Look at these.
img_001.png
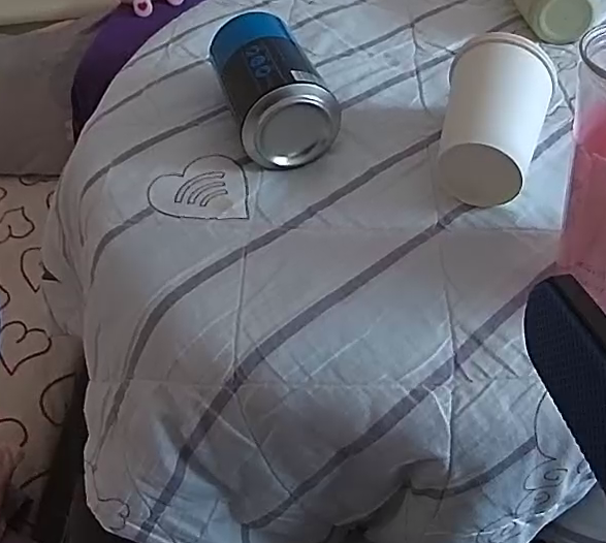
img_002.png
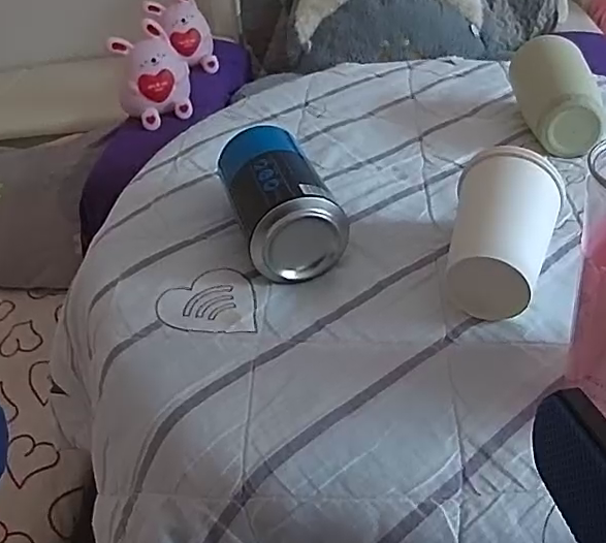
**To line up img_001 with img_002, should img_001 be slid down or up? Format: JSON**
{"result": "down"}

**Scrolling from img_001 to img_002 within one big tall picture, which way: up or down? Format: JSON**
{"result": "up"}

